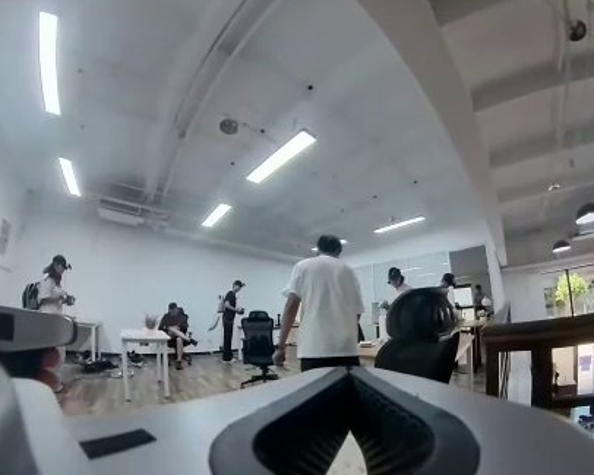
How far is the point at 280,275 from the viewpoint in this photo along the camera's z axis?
6756 mm

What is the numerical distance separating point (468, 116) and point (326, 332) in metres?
1.552

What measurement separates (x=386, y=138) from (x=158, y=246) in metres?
5.278

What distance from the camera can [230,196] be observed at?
17.233ft

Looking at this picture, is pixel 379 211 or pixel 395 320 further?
pixel 379 211

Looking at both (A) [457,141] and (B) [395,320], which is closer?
(B) [395,320]

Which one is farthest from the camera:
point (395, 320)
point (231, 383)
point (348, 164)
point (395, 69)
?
point (348, 164)

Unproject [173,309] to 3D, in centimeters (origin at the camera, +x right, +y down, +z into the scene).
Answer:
(-267.9, 144.6, 448.4)

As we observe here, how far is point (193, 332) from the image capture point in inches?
194.96

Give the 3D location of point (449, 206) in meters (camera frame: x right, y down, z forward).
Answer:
(3.653, -0.836, 4.574)

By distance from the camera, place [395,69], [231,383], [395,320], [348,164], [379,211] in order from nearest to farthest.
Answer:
[395,320] → [395,69] → [231,383] → [348,164] → [379,211]

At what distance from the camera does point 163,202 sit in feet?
16.153

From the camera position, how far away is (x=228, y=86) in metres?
2.585

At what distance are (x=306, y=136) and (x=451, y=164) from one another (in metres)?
3.011

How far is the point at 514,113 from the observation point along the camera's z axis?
2.066 metres

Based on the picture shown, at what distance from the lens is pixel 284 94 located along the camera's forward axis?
8.781ft

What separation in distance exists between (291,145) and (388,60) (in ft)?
4.832

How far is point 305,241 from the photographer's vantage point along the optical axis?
278.50 inches

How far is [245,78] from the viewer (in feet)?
8.073

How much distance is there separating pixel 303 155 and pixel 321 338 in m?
3.287

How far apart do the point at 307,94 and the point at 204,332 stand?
5295 millimetres

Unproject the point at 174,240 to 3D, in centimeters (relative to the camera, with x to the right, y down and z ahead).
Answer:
(-297.8, 3.1, 531.9)
